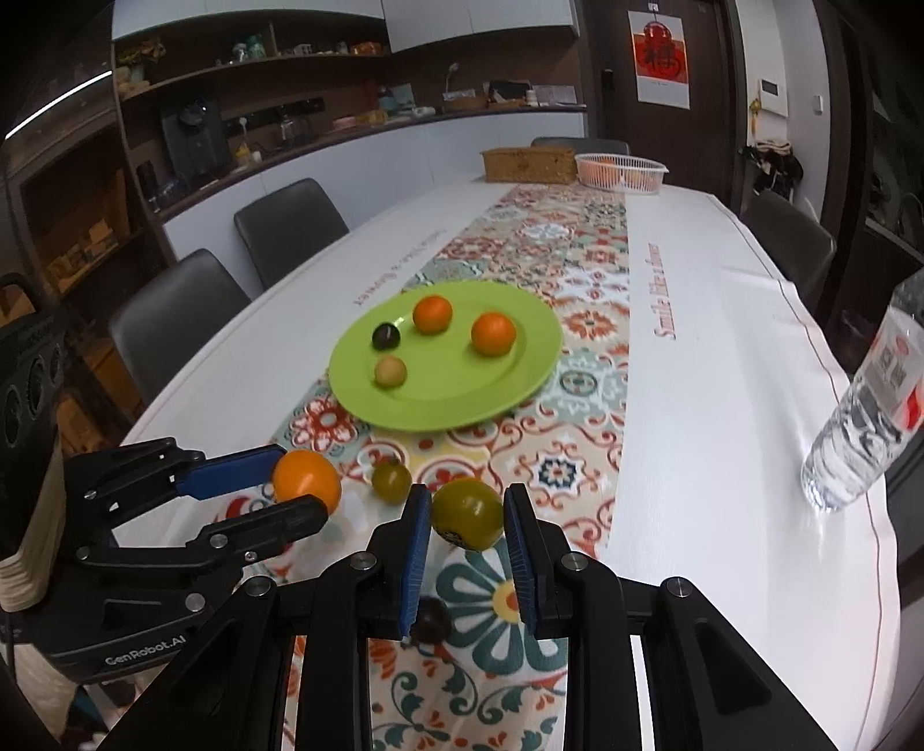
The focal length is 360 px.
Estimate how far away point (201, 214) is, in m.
0.72
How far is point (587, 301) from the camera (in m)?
0.38
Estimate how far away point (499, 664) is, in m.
0.15
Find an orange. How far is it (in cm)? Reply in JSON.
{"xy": [306, 477], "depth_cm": 13.6}
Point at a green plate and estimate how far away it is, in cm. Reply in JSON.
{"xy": [462, 393], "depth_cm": 29.3}
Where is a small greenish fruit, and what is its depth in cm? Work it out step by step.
Location: (391, 481)
Opposite edges: (381, 500), (398, 461)
Span in pixels = √((398 - 381)² + (500 - 461)²) = 43 px
Physical span ≈ 2.8 cm
Depth = focal length × physical span / span in pixels = 360 × 2.8 / 43 = 23.4 cm
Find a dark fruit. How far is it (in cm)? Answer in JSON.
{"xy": [431, 621], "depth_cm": 15.7}
